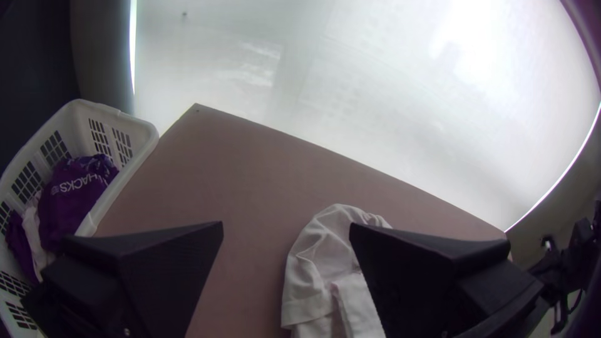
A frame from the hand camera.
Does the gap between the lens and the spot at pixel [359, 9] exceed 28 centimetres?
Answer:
Yes
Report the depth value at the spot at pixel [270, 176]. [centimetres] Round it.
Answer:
39 centimetres
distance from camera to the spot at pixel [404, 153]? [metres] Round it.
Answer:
0.56 metres
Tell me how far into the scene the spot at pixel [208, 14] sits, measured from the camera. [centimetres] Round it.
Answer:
41 centimetres
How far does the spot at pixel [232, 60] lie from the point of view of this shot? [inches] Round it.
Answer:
19 inches
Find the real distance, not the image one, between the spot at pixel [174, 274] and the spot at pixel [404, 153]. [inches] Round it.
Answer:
25 inches
